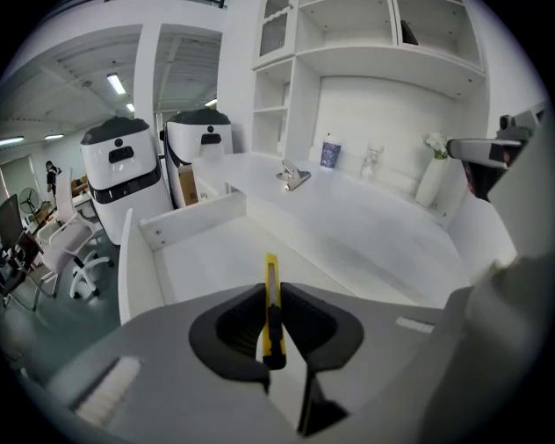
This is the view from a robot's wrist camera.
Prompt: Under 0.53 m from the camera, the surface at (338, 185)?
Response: Yes

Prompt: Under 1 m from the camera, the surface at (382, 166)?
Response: Yes

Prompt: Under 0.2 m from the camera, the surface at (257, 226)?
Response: No

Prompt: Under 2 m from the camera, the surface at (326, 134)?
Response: Yes

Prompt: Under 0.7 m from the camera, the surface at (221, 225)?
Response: Yes

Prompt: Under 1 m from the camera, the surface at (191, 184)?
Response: Yes

